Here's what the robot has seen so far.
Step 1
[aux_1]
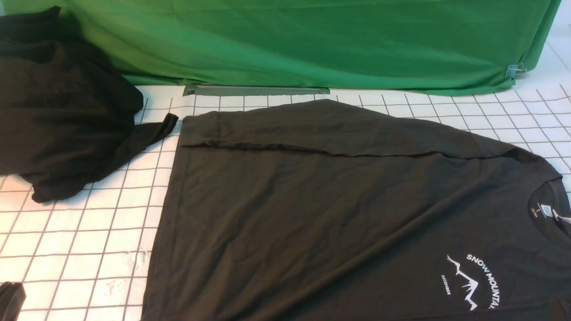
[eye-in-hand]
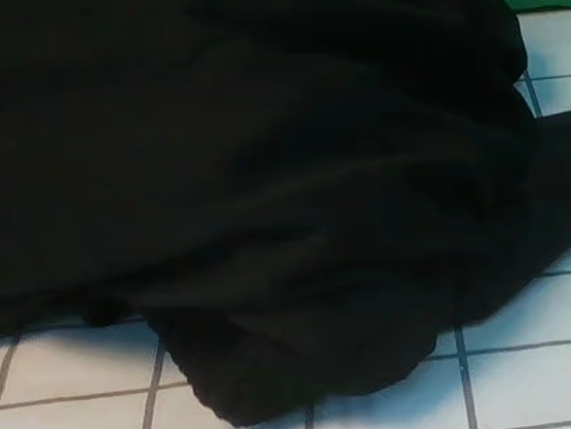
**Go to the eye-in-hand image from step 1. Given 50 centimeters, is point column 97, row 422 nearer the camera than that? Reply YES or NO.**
YES

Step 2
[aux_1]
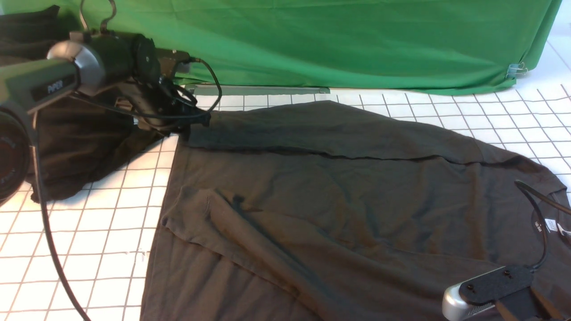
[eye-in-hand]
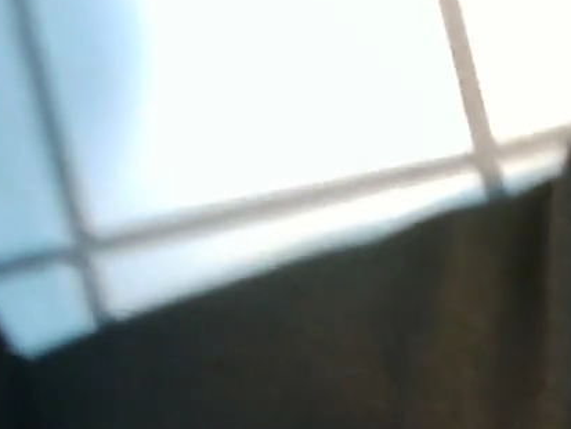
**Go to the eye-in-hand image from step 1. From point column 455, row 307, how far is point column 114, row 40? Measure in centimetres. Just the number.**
11.7

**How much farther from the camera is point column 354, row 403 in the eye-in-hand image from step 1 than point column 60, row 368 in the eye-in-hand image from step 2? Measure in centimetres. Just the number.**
23.1

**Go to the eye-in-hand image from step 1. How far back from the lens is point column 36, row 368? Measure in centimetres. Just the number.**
38.5

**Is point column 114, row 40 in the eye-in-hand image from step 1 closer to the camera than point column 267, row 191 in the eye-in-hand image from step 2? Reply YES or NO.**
NO

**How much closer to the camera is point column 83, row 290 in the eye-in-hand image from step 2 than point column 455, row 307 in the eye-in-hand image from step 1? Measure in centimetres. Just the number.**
21.6

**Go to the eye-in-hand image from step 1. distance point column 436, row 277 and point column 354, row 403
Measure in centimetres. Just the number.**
5.0

